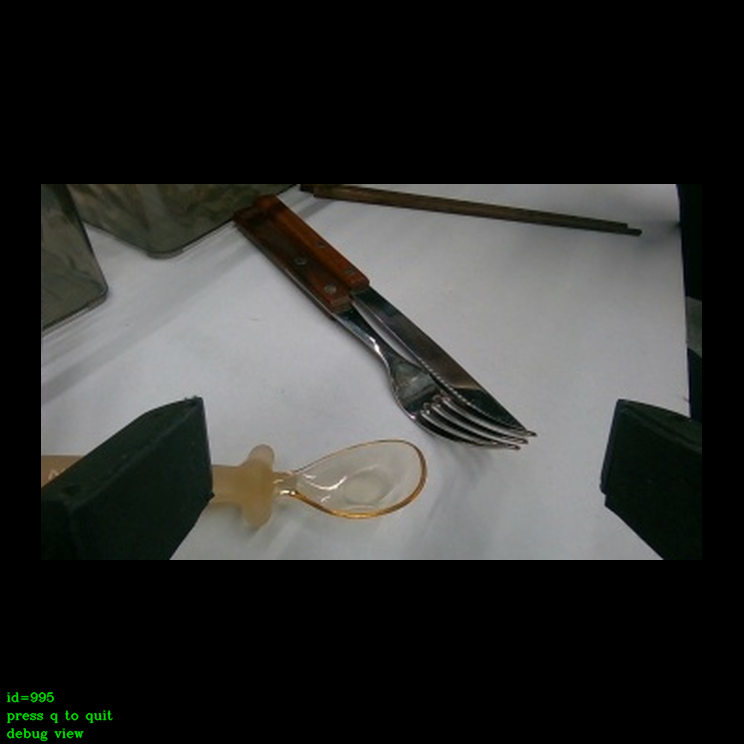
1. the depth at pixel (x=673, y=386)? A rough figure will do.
8 in
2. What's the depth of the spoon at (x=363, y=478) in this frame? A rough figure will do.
6 in
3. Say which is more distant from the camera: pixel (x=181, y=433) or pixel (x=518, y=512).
pixel (x=518, y=512)
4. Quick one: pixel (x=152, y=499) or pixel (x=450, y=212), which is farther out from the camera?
pixel (x=450, y=212)
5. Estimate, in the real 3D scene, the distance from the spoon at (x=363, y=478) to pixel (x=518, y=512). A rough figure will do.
2 in
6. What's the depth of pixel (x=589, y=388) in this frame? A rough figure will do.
8 in
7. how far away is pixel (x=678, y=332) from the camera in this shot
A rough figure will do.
9 in
